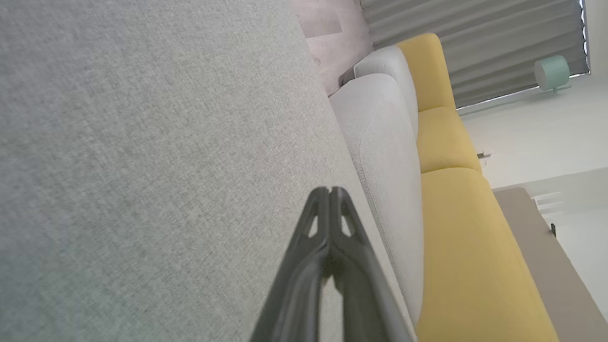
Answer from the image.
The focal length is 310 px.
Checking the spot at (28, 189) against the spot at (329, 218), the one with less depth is the spot at (329, 218).
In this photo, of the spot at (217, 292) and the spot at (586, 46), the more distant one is the spot at (586, 46).
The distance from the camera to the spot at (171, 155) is 16 centimeters.
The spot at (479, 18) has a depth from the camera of 296 centimeters.
